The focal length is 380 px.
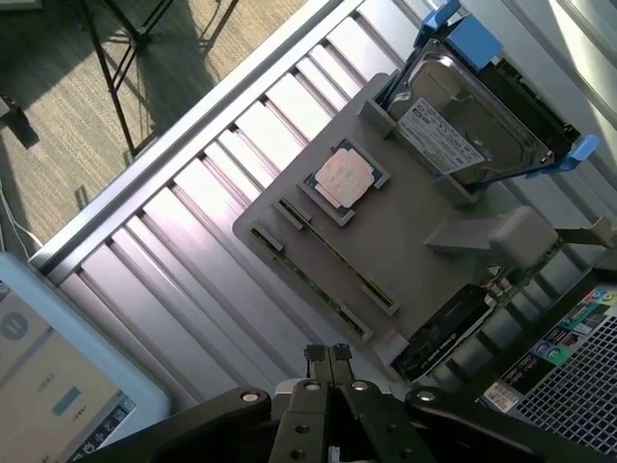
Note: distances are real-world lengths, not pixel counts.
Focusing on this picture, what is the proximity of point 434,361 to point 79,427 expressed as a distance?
30.6cm

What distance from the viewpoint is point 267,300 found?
36.1cm

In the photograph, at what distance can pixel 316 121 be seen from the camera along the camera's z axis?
361 millimetres

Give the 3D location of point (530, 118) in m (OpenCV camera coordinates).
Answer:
(0.124, -0.066, 0.209)

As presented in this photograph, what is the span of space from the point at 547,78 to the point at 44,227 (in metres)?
1.349

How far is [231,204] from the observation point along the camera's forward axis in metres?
0.360

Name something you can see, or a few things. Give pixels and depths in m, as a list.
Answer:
- computer case (578,358): 0.302 m

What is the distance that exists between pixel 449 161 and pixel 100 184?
117.0cm

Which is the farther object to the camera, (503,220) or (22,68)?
(22,68)

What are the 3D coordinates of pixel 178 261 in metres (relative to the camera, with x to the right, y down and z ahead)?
(-0.122, 0.024, 0.360)

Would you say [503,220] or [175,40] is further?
[175,40]

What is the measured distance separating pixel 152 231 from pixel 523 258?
1.010 ft

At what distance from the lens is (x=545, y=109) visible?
0.687 ft

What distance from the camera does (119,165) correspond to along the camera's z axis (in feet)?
3.884

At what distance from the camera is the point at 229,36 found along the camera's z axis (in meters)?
1.189

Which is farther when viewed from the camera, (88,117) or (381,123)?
(88,117)

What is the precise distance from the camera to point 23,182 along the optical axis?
1186 mm

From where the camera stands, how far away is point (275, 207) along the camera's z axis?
353 millimetres
